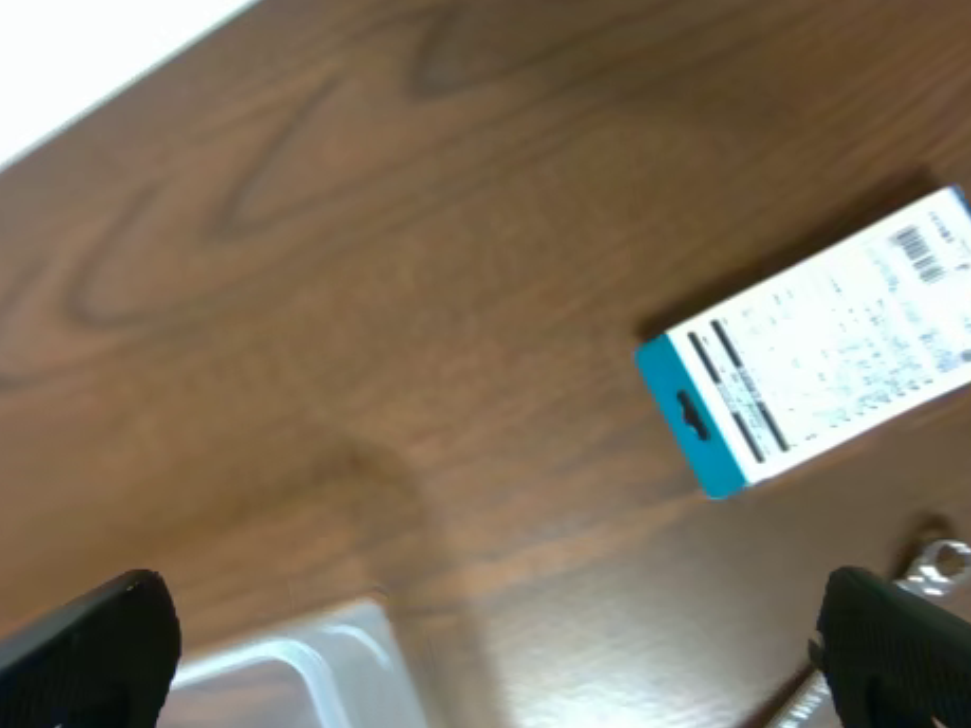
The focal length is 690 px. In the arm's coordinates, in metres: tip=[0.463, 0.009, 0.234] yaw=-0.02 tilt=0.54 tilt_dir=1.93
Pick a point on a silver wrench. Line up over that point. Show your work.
Silver wrench: at (944, 568)
Where the gripper would land: (596, 481)
Gap right in the image ≈ 0.152 m
Gap up in the image ≈ -0.035 m
Image right, in the arm's axes = (cos(yaw), sin(yaw)) = (cos(-0.02), sin(-0.02)) = (1.000, -0.020)
Image up, in the arm's axes = (-sin(yaw), cos(yaw)) = (0.020, 1.000)
Move = gap right × image right + gap up × image up = 0.152 × (1.000, -0.020) + (-0.035) × (0.020, 1.000) = (0.151, -0.038) m
Target = tip + move = (0.463, 0.009) + (0.151, -0.038) = (0.614, -0.029) m
Length of the move = √(0.151² + (-0.038)²) = 0.156 m
Already lined up (within 0.02 m)? 0.156 ≥ 0.02, so no
